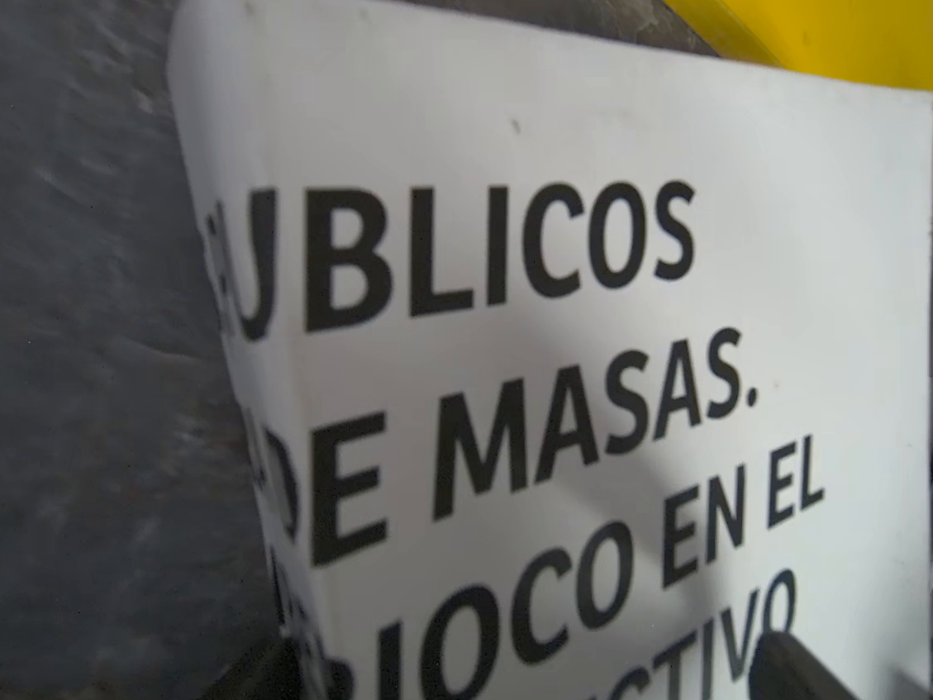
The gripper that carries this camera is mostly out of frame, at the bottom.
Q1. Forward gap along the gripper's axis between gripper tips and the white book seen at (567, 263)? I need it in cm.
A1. 2.2 cm

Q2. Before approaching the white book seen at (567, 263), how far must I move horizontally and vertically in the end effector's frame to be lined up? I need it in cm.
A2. right 1.0 cm; up 6.1 cm

